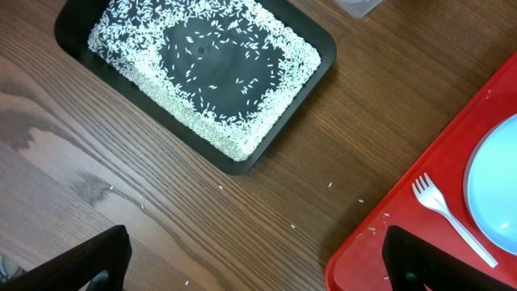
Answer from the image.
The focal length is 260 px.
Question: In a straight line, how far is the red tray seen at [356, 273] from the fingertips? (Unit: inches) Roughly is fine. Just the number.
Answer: 12

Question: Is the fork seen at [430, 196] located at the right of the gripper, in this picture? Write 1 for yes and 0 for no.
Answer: 1

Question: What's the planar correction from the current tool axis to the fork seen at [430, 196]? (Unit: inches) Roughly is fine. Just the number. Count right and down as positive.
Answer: 8, 5

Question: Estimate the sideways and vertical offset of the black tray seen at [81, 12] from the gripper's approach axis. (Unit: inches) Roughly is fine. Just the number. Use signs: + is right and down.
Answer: -8, -3

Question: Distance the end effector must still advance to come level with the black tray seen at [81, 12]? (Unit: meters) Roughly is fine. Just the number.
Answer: 0.27

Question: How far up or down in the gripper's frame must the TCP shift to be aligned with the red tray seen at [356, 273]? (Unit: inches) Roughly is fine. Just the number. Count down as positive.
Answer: 9

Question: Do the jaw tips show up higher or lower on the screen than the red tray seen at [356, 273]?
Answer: higher

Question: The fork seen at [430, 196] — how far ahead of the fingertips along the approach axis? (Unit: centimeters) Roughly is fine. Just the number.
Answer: 19

